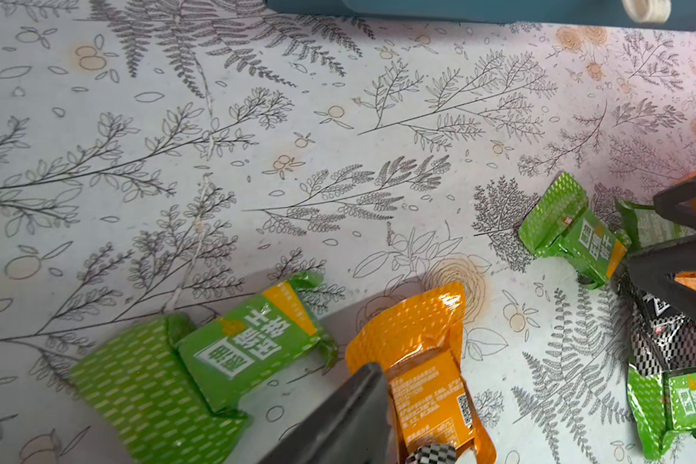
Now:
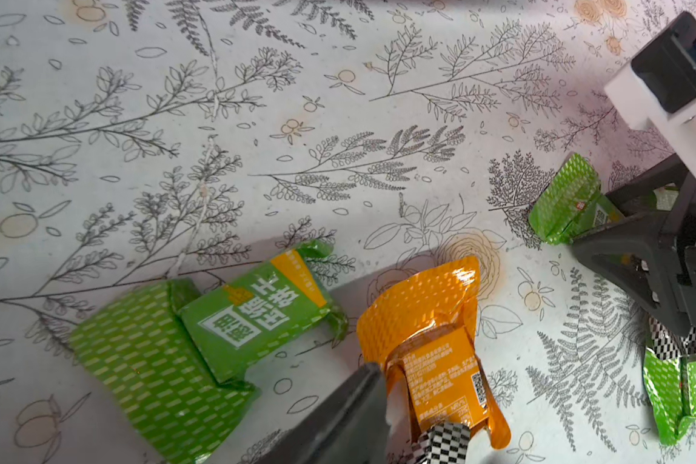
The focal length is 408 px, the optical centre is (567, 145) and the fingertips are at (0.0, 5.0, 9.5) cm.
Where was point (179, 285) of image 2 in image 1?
[175, 319]
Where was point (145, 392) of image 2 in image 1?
[144, 423]
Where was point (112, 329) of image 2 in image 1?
[112, 364]
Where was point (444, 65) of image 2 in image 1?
[430, 97]
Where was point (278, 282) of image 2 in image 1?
[270, 313]
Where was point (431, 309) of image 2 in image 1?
[418, 333]
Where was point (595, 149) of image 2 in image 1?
[578, 172]
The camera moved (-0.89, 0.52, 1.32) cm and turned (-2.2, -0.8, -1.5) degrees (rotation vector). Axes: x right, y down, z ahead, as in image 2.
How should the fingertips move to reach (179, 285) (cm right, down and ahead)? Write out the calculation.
Same point in image 1: (175, 319)
Lens distortion: small
Corrected for the turn = (175, 319) rotated by (2.2, 0.8, 1.5) degrees = (187, 289)
Parallax in x = 187 - 179 = 8 px, too small to triangulate
Depth ≈ 16.0 cm
Right of the camera ≈ -15.2 cm
Down from the camera ≈ 5.1 cm
From the fingertips = (right, down, depth) - fingertips = (-15.2, 5.1, 16.0) - (0.0, 5.0, 9.5) = (-15.2, 0.1, 6.5) cm
Between the fingers? no
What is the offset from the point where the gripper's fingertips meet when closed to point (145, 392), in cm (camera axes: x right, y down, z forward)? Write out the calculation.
Same point in image 1: (144, 423)
Lens distortion: small, but non-square pixels can throw off triangulation
Depth ≈ 14.0 cm
Right of the camera ≈ -14.5 cm
Down from the camera ≈ 7.9 cm
From the fingertips = (right, down, depth) - fingertips = (-14.5, 7.9, 14.0) - (0.0, 5.0, 9.5) = (-14.5, 2.9, 4.5) cm
Between the fingers? no
